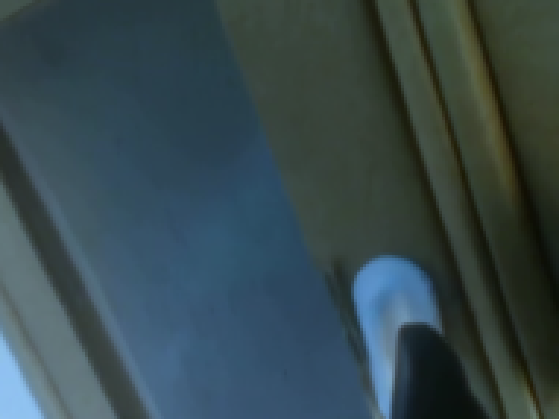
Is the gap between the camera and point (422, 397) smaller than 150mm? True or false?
True.

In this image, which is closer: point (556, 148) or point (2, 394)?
Point (556, 148).

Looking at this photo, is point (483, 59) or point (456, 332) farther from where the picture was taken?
Point (456, 332).

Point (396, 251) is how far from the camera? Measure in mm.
127mm.

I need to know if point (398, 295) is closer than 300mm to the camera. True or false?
True.

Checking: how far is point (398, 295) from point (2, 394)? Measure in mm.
134mm.

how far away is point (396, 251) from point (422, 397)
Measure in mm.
44mm.

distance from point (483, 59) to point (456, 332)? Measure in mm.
49mm.

